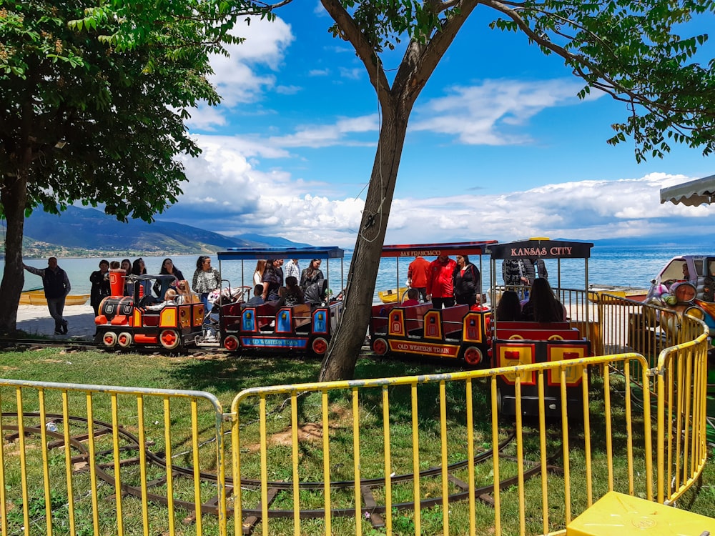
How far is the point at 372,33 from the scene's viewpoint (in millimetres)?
8031

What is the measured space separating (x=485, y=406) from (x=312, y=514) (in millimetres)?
3561

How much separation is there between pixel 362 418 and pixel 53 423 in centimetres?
395

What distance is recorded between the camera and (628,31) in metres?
7.87

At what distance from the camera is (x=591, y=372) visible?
26.9ft

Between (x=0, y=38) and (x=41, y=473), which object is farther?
(x=0, y=38)

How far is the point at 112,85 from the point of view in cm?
1298

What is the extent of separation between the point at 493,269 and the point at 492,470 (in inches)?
128

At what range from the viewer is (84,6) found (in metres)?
12.0

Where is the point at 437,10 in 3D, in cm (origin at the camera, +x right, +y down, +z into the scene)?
(102, -331, 632)

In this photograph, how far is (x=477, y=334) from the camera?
9359 millimetres

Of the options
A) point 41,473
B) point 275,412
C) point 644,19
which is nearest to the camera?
point 41,473

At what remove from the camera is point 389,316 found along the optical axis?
34.0 feet

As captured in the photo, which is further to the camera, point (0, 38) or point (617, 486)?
point (0, 38)

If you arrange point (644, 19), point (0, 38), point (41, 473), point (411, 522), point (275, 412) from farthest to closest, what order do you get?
point (0, 38) → point (644, 19) → point (275, 412) → point (41, 473) → point (411, 522)

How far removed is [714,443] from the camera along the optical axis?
17.2 ft

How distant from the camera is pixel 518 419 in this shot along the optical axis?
124 inches

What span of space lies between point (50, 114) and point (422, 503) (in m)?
14.5

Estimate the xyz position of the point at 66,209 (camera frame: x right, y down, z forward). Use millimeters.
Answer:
(-10247, -2075, 17312)

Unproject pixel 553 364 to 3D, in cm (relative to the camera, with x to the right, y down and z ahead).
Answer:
(128, 63, 323)

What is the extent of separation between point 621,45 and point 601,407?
18.3 feet

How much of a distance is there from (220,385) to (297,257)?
3828mm
